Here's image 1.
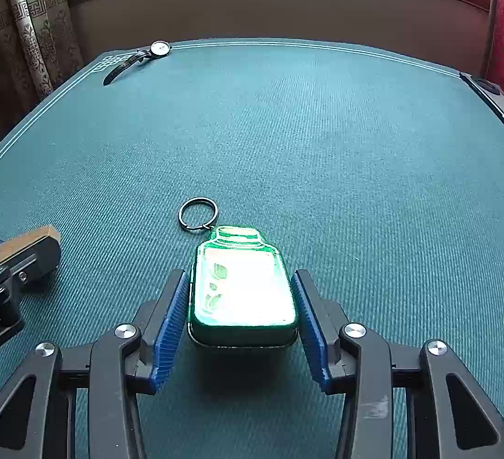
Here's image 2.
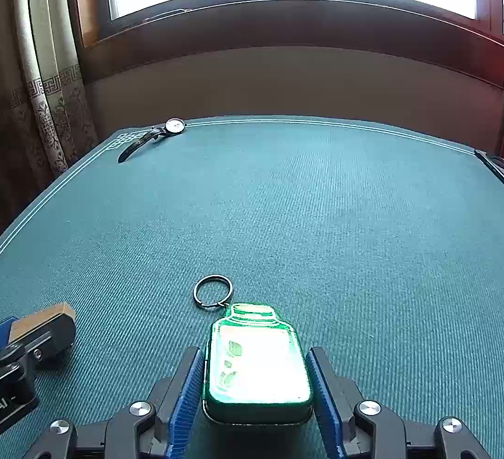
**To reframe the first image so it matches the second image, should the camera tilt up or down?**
Up

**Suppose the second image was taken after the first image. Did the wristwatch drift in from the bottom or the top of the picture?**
The top

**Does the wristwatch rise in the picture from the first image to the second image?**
No

